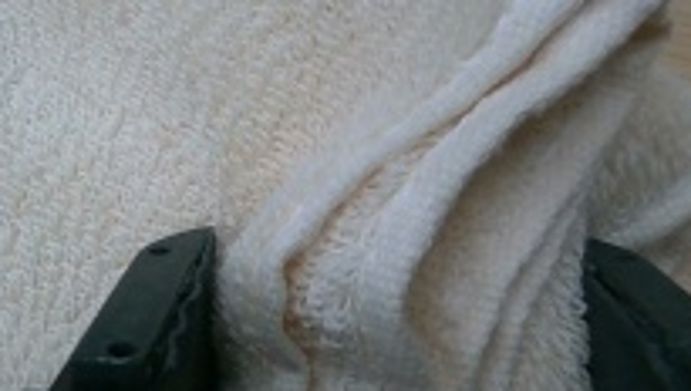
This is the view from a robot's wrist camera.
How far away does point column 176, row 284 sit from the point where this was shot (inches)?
2.8 inches
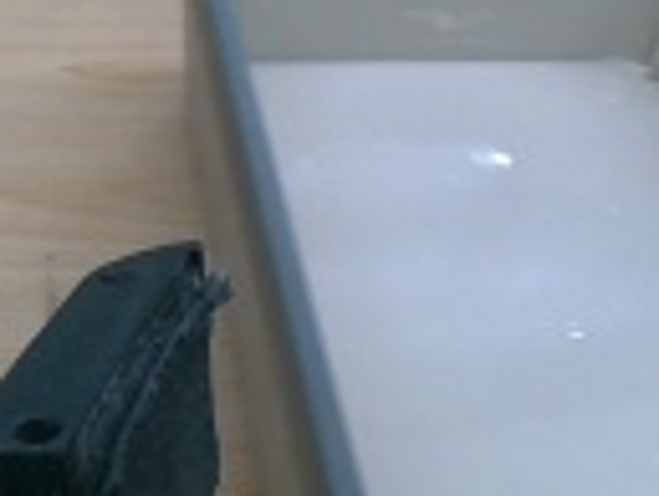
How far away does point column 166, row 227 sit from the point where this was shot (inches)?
12.0 inches
